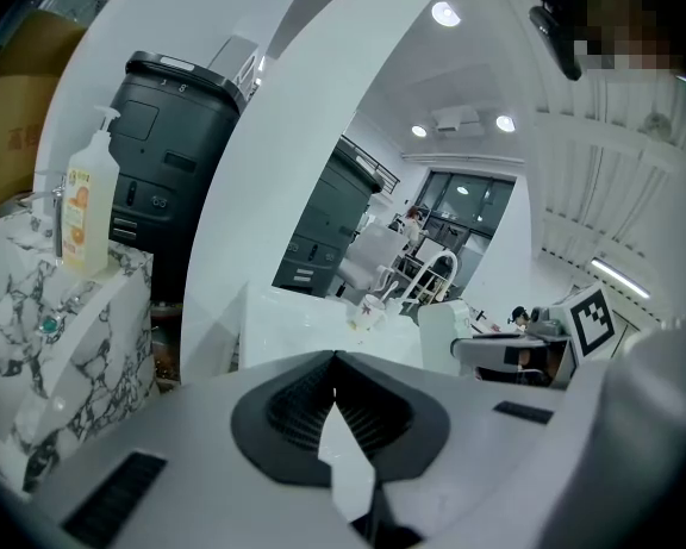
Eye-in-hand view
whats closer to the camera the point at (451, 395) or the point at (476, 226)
point at (451, 395)
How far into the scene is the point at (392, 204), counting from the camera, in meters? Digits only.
6.731
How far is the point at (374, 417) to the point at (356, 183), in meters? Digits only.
0.877
